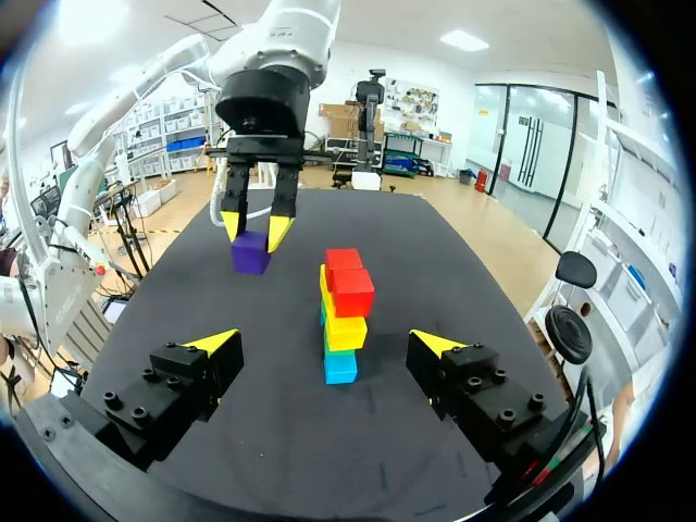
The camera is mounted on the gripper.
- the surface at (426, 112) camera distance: 3.57 metres
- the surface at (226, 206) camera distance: 0.21 metres
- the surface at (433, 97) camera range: 3.39 metres
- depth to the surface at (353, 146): 3.42 metres
